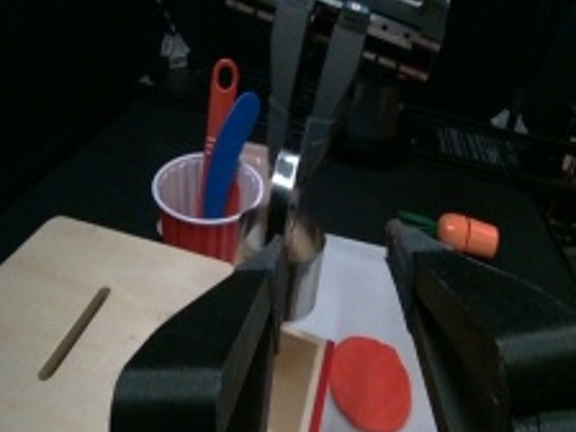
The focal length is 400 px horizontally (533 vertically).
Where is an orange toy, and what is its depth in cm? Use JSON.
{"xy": [464, 232], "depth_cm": 52.1}
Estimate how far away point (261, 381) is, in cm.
11.1
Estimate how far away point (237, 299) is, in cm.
9.8
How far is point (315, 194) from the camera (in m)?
0.588
